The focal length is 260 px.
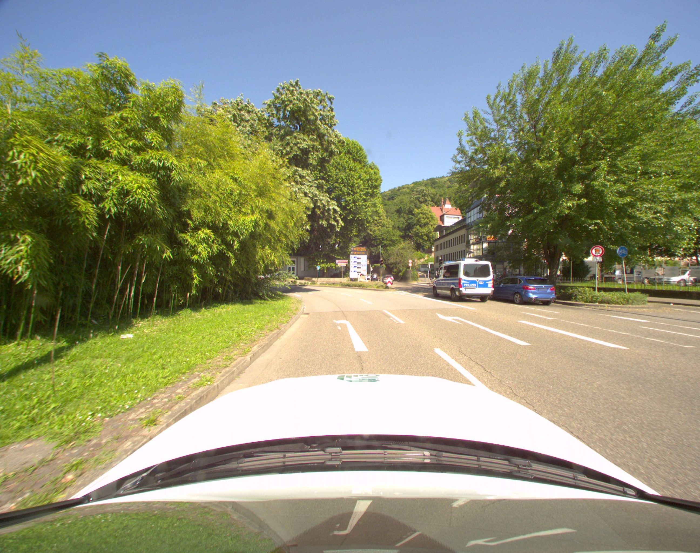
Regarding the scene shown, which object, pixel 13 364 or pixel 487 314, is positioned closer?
pixel 13 364

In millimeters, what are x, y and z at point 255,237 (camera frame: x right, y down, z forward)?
(-4640, -1717, 12159)

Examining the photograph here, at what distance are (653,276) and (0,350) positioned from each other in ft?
100

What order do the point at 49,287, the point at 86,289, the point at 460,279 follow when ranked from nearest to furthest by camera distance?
the point at 49,287, the point at 86,289, the point at 460,279

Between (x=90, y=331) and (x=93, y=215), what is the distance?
2.38m

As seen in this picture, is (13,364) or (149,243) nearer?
(13,364)

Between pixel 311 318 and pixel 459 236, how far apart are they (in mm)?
55281

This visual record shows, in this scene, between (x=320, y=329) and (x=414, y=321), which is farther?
(x=414, y=321)

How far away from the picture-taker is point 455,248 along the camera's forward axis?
6080 centimetres

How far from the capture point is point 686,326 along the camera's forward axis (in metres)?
7.93

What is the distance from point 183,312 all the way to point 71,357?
4.89 m

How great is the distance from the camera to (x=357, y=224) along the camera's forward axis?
5753cm

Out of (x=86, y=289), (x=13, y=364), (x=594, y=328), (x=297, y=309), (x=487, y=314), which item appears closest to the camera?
(x=13, y=364)

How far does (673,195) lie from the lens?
12744mm

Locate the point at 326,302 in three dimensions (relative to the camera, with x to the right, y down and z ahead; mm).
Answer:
(-1644, 1580, 15001)

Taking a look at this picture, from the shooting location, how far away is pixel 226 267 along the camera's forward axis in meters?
11.1

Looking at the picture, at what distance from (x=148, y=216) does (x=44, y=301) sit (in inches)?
102

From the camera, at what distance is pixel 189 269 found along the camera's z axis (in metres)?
8.59

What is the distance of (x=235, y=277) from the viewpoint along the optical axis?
1248 cm

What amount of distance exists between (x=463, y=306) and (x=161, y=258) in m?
11.5

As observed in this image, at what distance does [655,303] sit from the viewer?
15.1 metres

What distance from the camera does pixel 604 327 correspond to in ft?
24.6

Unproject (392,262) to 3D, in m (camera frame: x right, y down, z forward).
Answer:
(8.51, -2.80, 58.72)
